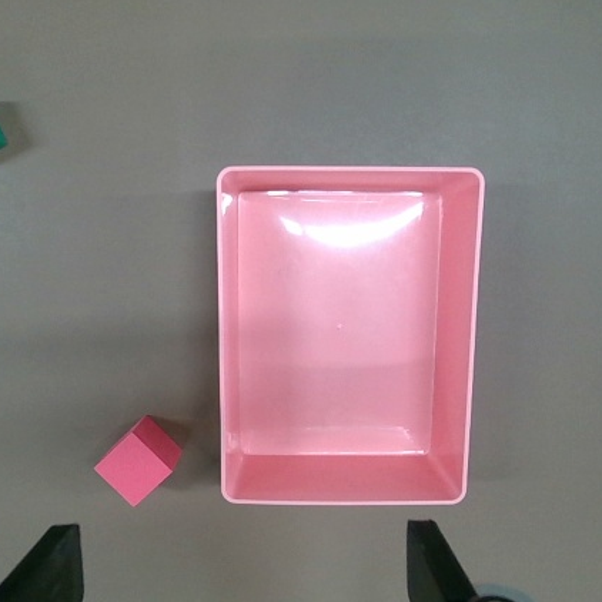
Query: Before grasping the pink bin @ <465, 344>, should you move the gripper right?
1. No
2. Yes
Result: 2.
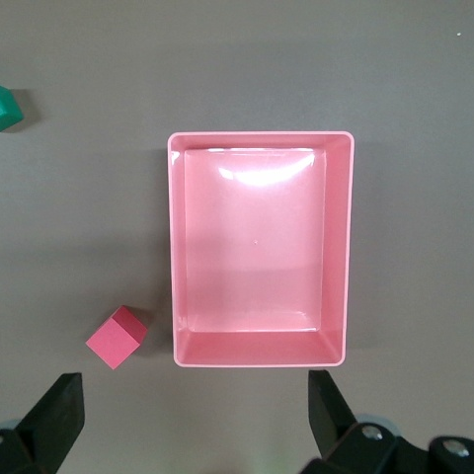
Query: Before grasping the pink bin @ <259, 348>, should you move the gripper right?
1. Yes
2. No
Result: 1.
